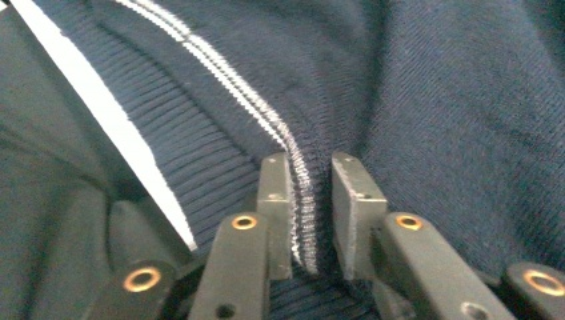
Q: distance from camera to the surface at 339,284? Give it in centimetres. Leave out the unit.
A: 9.4
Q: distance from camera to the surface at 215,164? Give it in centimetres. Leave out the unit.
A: 9.9
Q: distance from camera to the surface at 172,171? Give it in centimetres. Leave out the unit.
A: 10.1
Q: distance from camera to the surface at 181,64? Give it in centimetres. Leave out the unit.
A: 11.9
